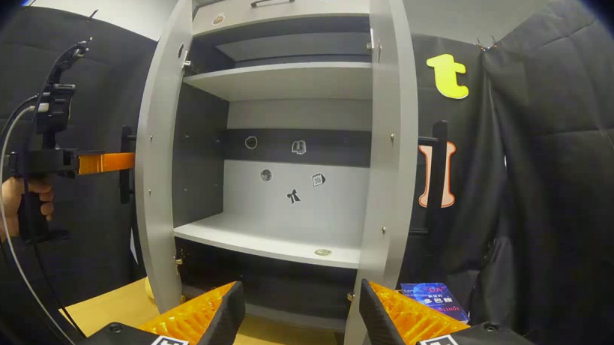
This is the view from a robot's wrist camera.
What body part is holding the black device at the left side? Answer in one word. Hand
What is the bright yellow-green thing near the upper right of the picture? A letter t shape
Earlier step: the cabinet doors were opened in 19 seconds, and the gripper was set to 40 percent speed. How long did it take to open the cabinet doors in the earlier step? Opening the cabinet doors took 19 seconds.
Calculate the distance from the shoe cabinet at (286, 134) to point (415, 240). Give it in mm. Approximately 695 millimetres.
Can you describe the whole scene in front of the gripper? A tall, light grey cabinet stands with both doors open, showing mostly empty shelves and a few small stickers on its back panel. Dark curtains or sheets hang on both sides, and a hand holds a black device with an orange tip at the left. Orange, ribbed gripper fingers show at the bottom.
